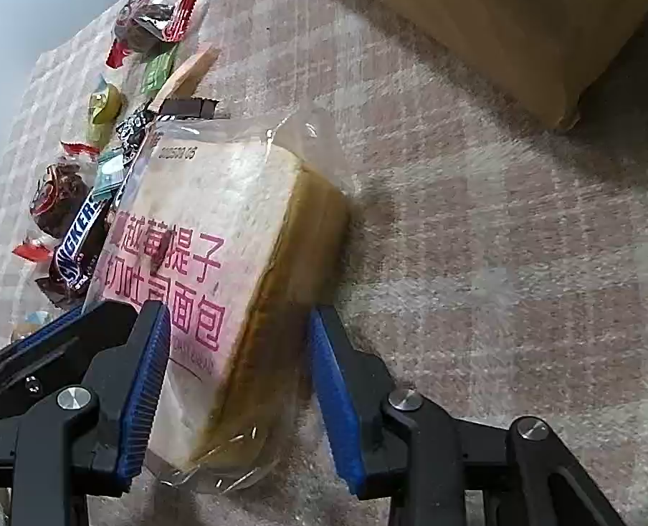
### Estimate the camera's range to point <122, 76>. A rough figure will do. Use a full sentence.
Point <122, 76> sits 10 inches from the camera.

### does point <408, 318> sit further than 3.1 inches away from the lens
Answer yes or no.
yes

### Need depth of point <365, 446> from the camera. A rough figure will do. Use a full sentence.
The depth of point <365, 446> is 3 inches.

### please estimate depth for point <570, 417>
A rough figure will do. Use a full sentence.
Point <570, 417> appears at a camera distance of 4 inches.

### Which is at less depth: point <56, 419> or point <522, 242>? Use a full sentence.
Between point <56, 419> and point <522, 242>, the one more in the foreground is point <56, 419>.

